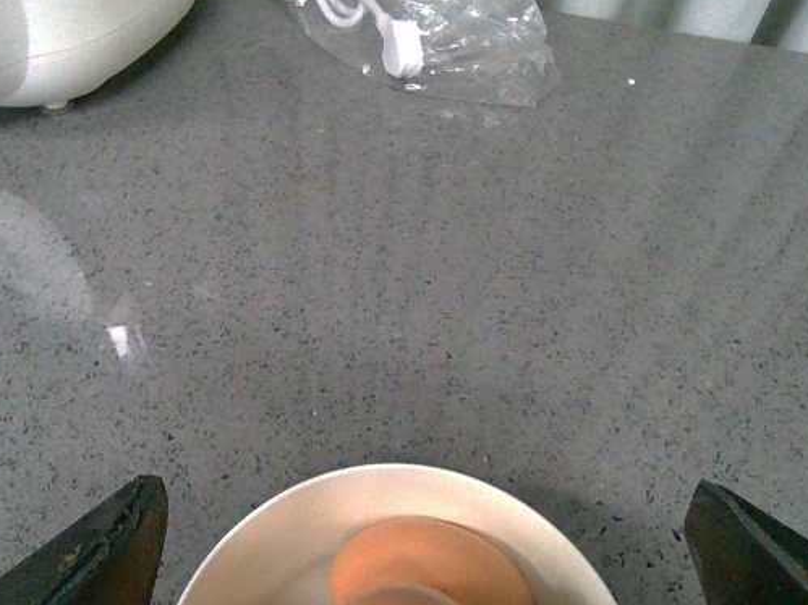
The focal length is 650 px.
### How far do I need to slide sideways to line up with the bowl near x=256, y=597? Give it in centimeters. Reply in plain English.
The lateral offset of the bowl from the gripper fingertips is 3.7 cm left.

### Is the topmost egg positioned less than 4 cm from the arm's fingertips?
No.

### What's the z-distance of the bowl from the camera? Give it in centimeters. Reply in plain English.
The depth of the bowl is 17.4 cm.

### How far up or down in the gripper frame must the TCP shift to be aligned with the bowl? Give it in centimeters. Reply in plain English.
In tool coordinates, the vertical delta from the gripper's pointing axis to the bowl is 7.4 cm down.

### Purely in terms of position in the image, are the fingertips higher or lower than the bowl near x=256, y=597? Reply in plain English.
In the image, the fingertips appear higher than the bowl near x=256, y=597.

